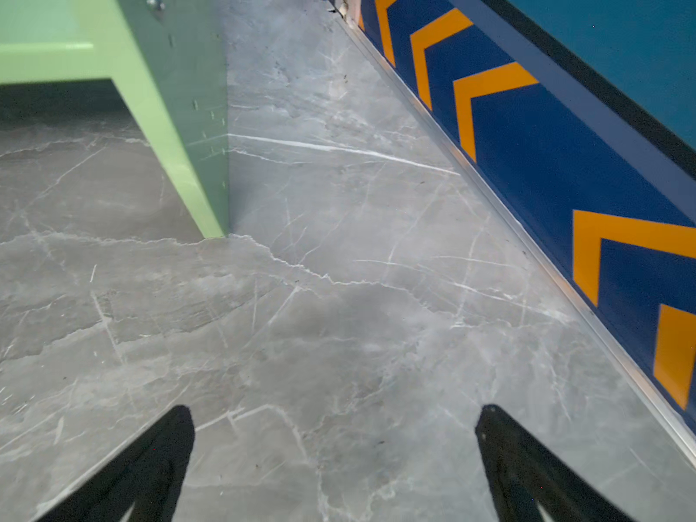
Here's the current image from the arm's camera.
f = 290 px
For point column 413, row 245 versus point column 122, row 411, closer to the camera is point column 122, row 411.
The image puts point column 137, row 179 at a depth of 213 mm.
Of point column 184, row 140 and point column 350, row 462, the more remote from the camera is point column 350, row 462.
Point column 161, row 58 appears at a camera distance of 108 mm.
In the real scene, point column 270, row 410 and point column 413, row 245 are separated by 137 mm, point to point.
